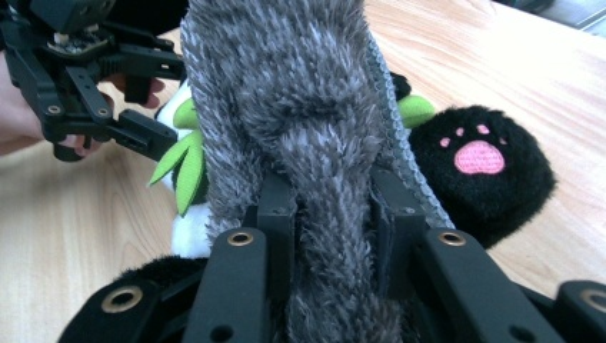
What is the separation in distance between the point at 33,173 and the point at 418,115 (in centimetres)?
36.2

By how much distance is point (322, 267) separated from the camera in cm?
8.0

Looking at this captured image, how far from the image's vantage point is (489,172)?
0.347ft

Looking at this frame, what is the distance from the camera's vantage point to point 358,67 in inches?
3.15

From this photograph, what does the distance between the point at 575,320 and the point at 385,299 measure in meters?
0.038

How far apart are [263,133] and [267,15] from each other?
0.098 ft

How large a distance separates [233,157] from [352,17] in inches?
1.98

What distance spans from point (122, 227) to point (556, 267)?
1.000 feet

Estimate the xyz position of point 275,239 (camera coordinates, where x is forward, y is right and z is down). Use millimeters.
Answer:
(73, -6, 16)

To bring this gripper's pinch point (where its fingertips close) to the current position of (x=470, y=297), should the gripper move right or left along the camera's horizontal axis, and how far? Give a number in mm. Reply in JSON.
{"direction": "right", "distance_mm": 19}

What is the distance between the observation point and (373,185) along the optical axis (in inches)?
3.42

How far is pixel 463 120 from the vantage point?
4.59 inches

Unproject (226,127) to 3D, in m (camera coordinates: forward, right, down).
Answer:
(0.091, -0.022, -0.013)

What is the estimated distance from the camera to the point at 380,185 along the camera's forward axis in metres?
0.085

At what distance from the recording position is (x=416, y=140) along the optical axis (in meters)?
0.108

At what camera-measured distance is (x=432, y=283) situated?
0.062m

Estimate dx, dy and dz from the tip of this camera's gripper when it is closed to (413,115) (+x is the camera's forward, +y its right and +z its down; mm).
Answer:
(27, 41, -32)

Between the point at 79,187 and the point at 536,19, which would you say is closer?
the point at 79,187

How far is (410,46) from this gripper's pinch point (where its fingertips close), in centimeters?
29.5

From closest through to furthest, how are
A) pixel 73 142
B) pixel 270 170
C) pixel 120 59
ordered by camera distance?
pixel 270 170
pixel 73 142
pixel 120 59

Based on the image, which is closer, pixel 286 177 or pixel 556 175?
pixel 286 177

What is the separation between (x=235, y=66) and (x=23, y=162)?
1.189 ft

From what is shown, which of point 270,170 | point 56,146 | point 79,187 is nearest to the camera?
point 270,170

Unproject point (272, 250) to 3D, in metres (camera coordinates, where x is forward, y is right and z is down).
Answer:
(0.074, -0.007, 0.019)

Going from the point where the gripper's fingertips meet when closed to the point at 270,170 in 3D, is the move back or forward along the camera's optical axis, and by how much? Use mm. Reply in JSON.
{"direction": "back", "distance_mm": 18}

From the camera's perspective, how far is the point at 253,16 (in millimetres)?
77

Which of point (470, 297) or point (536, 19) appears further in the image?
point (536, 19)
